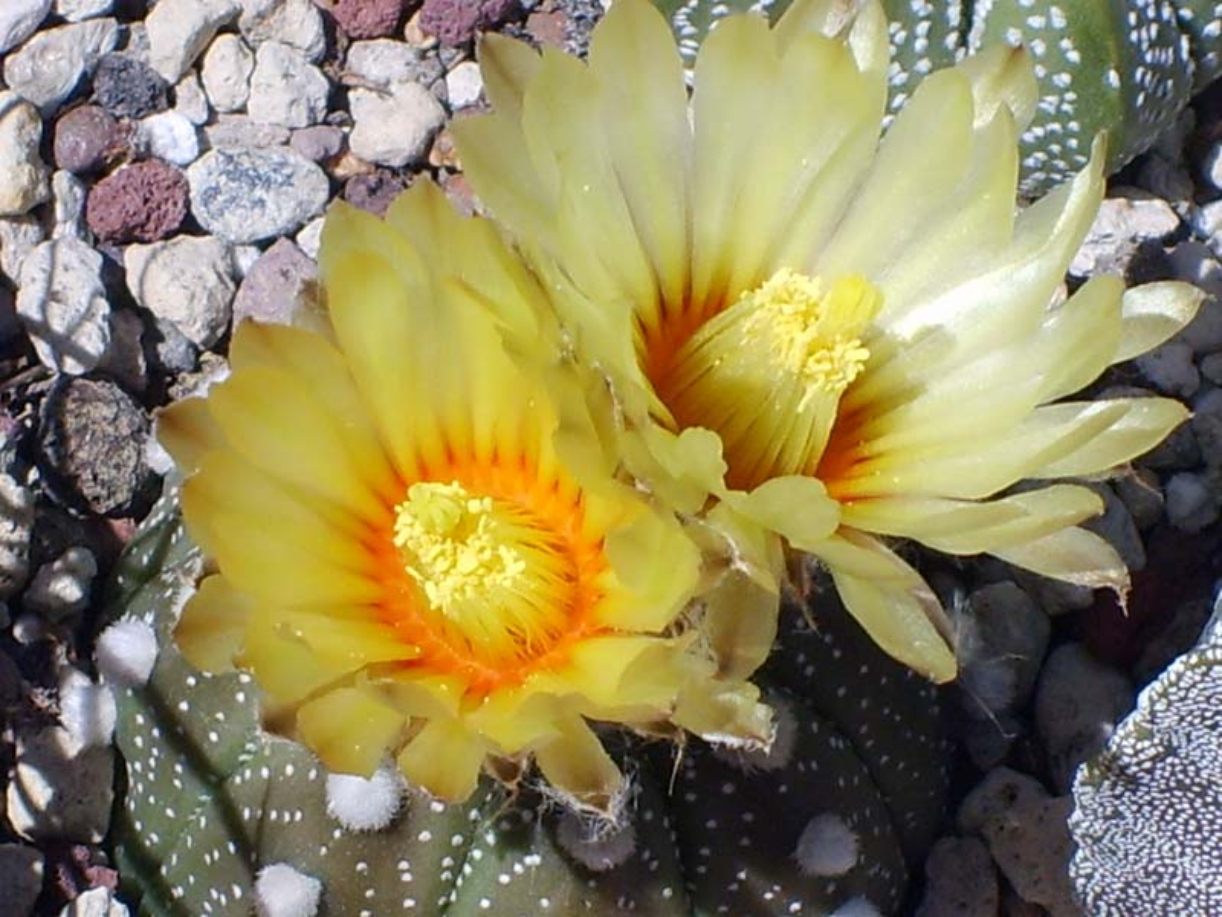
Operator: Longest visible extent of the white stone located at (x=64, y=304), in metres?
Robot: ~0.015 m
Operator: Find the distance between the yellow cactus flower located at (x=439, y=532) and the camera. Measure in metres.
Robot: ~0.225 m
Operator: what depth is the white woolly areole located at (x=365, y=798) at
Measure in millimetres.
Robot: ~247 mm
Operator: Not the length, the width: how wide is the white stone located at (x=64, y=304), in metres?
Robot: ~0.010 m
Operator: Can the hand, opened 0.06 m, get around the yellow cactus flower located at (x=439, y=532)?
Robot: yes
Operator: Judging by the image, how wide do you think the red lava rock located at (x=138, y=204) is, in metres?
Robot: ~0.009 m
